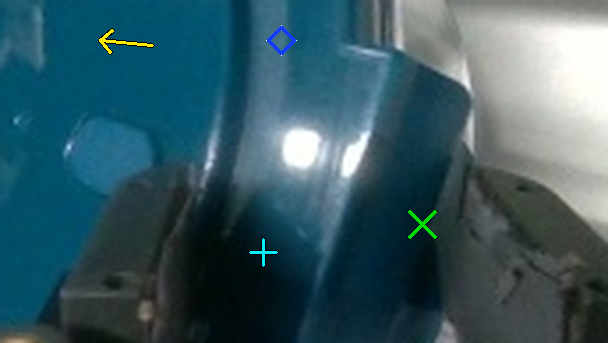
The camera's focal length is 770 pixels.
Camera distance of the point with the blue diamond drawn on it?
3.8 inches
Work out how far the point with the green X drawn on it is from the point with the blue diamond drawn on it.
1.1 inches
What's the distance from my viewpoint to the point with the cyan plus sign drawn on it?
3.6 inches
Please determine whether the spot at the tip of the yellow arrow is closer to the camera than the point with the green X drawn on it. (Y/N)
N
